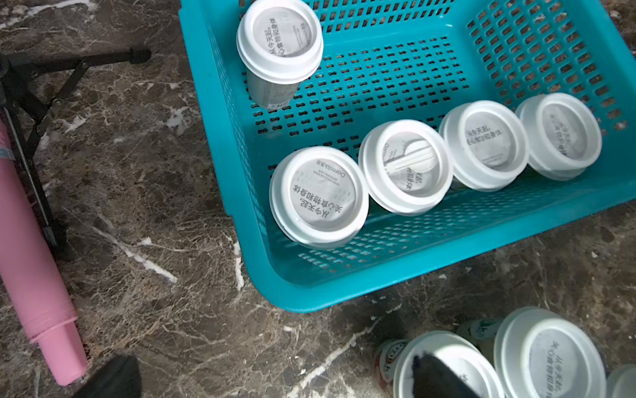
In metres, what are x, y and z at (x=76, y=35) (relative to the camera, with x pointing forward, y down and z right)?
(0.280, -0.151, -0.239)

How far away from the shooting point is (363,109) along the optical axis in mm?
344

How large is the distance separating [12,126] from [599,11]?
479 millimetres

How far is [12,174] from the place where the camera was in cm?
21.8

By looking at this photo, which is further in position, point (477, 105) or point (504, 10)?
point (504, 10)

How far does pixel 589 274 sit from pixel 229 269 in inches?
14.40

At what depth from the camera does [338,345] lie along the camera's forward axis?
282mm

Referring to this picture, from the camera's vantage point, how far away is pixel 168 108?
0.948 feet

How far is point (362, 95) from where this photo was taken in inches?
13.65

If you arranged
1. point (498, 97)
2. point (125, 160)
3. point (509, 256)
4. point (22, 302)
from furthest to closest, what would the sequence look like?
point (498, 97) → point (509, 256) → point (125, 160) → point (22, 302)

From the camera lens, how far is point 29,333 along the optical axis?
19.8 cm

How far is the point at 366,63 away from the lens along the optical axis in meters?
0.36

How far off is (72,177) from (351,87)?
0.28m

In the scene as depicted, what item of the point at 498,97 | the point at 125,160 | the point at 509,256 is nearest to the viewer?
the point at 125,160

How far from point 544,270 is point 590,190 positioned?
0.416 ft

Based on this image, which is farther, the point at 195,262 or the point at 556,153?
the point at 556,153

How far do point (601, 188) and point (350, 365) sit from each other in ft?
0.74

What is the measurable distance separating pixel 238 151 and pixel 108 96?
184 millimetres

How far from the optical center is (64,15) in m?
0.28

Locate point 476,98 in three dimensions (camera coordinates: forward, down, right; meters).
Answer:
(0.386, -0.108, 0.176)

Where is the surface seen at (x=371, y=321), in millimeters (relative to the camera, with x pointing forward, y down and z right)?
(295, 101, 45)

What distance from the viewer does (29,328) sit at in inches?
7.79

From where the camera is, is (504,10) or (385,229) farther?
(504,10)
